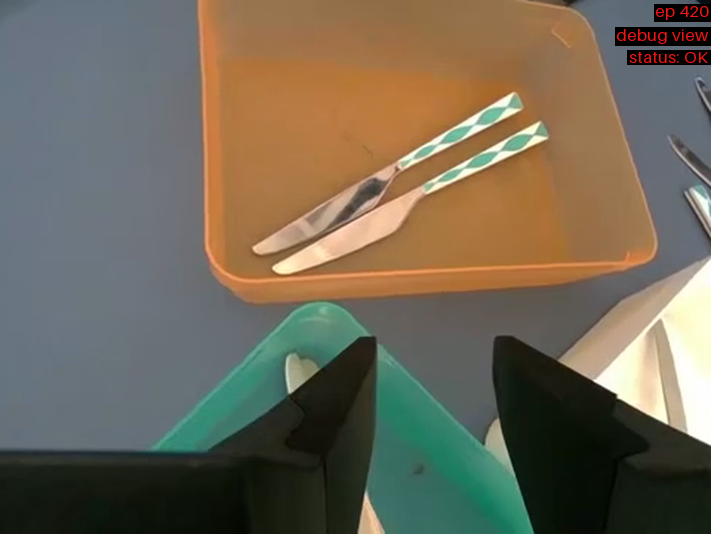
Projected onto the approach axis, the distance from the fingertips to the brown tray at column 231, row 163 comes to 20.1 centimetres.
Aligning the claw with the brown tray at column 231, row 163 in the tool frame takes 10.7 centimetres to the left and 1.7 centimetres up.
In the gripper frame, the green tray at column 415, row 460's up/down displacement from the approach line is 13.4 centimetres down.
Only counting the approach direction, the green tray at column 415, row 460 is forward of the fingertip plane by 11.7 centimetres.
